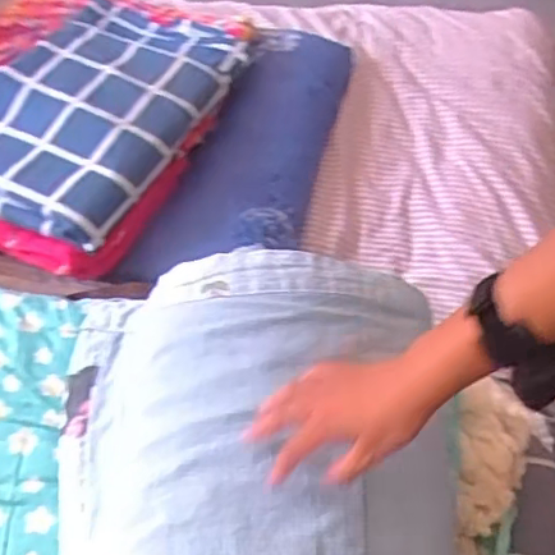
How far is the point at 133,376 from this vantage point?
0.705 meters

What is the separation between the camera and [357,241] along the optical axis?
105.1 cm

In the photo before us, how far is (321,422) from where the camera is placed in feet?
1.845

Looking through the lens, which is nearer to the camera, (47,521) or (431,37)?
(47,521)

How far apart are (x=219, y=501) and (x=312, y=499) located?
0.255ft

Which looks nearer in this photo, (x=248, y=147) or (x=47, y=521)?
(x=47, y=521)

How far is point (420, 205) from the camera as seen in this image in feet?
3.530

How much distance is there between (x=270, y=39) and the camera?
3.707 ft

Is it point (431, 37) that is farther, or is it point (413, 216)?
point (431, 37)

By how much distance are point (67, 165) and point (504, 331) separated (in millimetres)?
659

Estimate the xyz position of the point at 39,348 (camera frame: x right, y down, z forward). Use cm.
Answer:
(-26.5, 7.9, 79.6)

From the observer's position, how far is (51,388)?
30.28 inches

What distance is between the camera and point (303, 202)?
1.032 meters

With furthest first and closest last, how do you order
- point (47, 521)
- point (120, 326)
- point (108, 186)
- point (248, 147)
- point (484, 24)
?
point (484, 24) > point (248, 147) > point (108, 186) > point (120, 326) > point (47, 521)

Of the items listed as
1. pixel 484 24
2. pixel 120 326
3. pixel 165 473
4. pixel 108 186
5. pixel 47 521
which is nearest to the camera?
pixel 165 473

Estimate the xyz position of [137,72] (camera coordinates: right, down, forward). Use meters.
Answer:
(-0.200, -0.293, 1.029)

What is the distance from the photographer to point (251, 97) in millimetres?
1073

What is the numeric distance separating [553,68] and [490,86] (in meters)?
0.147

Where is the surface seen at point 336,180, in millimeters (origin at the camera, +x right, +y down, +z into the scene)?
(89, -145, 1080)

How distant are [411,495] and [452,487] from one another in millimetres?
55

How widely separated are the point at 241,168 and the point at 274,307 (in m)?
0.383

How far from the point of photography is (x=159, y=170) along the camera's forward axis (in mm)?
983

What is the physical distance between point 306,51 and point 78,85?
1.156 feet
